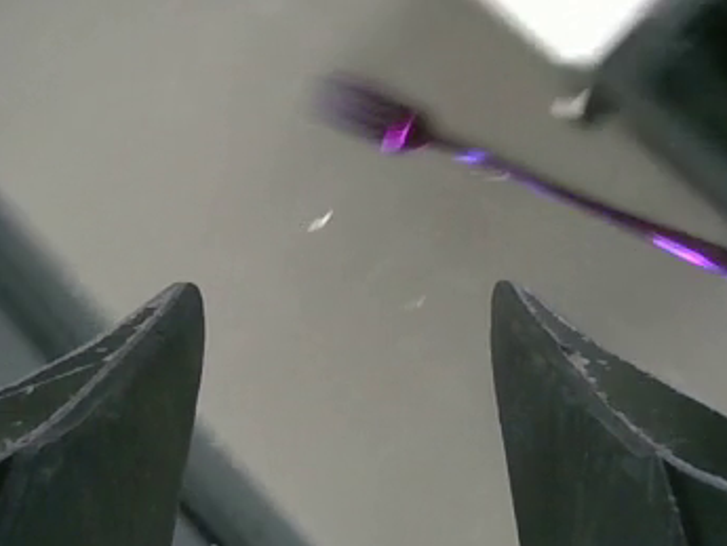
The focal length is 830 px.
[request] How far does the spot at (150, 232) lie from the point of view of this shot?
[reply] Roughly 43.3 cm
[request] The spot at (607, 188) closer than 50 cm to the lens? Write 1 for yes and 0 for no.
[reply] 1
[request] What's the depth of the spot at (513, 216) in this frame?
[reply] Roughly 38.8 cm
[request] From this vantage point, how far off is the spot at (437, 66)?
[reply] Roughly 39.3 cm
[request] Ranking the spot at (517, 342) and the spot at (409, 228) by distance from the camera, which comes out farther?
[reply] The spot at (409, 228)
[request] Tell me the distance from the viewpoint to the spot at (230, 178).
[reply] Roughly 42.1 cm
